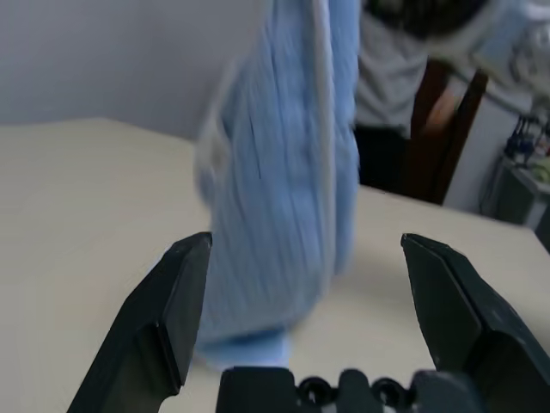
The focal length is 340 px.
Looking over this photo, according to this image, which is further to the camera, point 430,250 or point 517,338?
point 430,250

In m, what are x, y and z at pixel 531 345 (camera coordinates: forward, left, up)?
(0.070, -0.053, -0.028)

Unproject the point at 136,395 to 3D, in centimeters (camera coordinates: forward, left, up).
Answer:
(7.3, 3.0, -4.0)

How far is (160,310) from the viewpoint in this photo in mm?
81

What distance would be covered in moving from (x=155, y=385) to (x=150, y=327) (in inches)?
0.66

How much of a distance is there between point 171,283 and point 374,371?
28.3 cm

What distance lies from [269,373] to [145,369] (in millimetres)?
33

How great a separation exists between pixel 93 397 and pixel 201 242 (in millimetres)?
57

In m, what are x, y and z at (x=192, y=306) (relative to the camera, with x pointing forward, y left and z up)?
(0.102, 0.025, -0.029)

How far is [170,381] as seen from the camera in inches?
3.40

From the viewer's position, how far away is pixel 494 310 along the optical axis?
0.079 m

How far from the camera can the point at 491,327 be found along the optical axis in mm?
74

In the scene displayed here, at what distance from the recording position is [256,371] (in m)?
0.065

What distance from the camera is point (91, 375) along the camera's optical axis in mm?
66

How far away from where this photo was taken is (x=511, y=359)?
72 millimetres

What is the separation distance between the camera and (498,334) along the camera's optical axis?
73 mm

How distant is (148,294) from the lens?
8.5 centimetres
